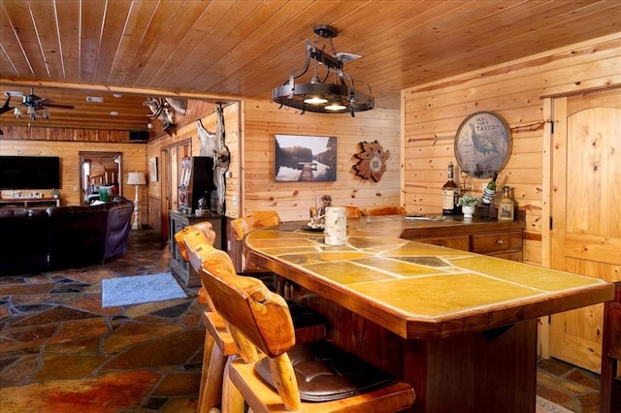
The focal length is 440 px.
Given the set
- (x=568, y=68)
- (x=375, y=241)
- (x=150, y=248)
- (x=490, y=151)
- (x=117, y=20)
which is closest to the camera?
(x=375, y=241)

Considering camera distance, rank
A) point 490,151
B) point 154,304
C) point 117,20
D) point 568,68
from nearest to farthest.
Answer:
point 117,20
point 568,68
point 490,151
point 154,304

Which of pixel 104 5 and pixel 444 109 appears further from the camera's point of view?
pixel 444 109

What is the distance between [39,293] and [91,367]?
2613 mm

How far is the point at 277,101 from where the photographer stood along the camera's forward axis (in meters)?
2.69

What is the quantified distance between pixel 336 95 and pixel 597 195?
211 cm

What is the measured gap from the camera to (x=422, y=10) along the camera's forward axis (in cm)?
262

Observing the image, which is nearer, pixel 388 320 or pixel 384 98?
pixel 388 320

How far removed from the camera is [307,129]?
5742mm

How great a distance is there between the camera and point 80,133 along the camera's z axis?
1117 cm

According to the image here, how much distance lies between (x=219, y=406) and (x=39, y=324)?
2.95 metres

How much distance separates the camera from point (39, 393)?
9.18 feet

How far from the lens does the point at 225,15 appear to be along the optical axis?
2.71 m

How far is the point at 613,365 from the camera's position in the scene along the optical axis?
7.56 ft

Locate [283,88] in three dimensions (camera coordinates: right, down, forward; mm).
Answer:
(-150, -661, 2490)

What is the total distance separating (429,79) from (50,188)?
33.5 feet

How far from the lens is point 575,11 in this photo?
2627mm

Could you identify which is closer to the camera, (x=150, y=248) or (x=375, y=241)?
(x=375, y=241)

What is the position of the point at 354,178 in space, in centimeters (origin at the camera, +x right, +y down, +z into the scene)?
(61, -38, 616)

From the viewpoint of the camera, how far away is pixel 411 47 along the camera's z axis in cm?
337

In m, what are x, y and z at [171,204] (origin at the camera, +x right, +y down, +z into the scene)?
(-2.95, -0.05, 9.41)

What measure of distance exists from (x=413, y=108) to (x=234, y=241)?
8.87 feet

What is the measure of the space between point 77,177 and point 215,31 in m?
9.94
